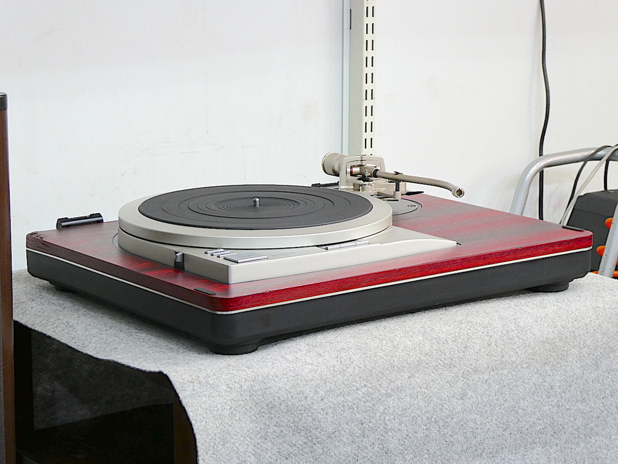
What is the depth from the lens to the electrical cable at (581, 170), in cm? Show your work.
Opposite edges: (611, 145), (567, 205)
Actual size parallel to the image plane ≈ 11.5 cm
Size in the image = √((611 - 567)² + (205 - 145)²) = 74 px
Focal length ≈ 1750 px
Distance from the camera = focal length × actual size / size in the image = 1750 × 11.5 / 74 = 272.0 cm
